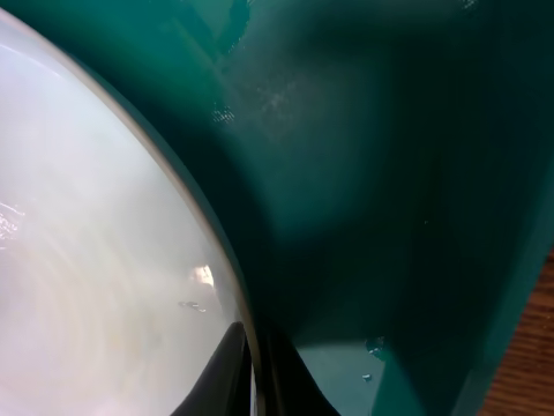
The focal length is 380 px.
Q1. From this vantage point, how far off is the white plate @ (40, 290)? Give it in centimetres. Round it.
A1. About 11 centimetres.

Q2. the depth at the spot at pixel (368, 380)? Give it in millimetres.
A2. 102 millimetres from the camera.

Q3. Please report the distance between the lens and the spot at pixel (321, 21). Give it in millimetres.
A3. It's roughly 74 millimetres from the lens.

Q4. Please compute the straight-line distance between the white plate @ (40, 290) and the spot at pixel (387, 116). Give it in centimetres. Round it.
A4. Roughly 11 centimetres.

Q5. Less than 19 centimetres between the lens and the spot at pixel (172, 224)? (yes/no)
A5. Yes.

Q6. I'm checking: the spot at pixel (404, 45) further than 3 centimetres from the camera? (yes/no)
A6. Yes.

